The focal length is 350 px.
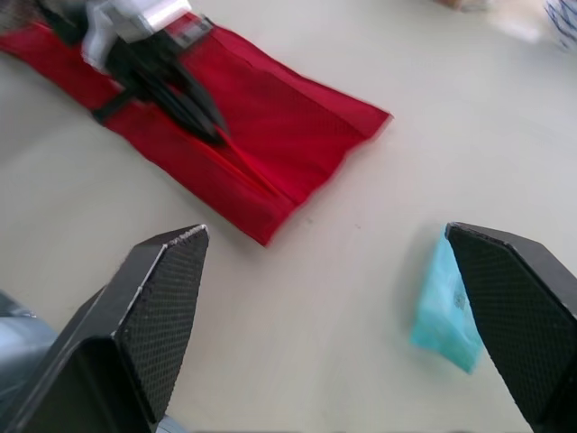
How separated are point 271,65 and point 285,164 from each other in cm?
12.8

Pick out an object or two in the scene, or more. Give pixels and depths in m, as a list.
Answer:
- teal packet [444,316]: 0.210 m

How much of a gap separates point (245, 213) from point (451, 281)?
14.7cm

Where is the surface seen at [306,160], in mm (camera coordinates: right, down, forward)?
(14, -47, 298)

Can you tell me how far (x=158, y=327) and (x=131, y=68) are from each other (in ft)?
0.90

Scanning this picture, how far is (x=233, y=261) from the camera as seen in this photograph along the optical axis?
9.76 inches

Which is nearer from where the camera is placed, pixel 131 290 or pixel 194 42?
pixel 131 290

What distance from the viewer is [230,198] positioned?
0.877 feet

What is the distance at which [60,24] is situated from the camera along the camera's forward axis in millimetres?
284

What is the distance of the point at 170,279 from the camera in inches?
2.93

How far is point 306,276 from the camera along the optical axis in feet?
0.81

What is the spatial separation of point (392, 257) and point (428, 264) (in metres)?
0.03

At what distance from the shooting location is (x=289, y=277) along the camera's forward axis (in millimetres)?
245

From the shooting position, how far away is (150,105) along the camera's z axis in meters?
0.31

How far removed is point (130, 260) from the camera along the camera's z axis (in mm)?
72

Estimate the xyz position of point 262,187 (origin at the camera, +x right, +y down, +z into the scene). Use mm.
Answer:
(-21, -23, 277)

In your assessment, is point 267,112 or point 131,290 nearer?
point 131,290

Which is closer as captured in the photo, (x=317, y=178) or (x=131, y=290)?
(x=131, y=290)
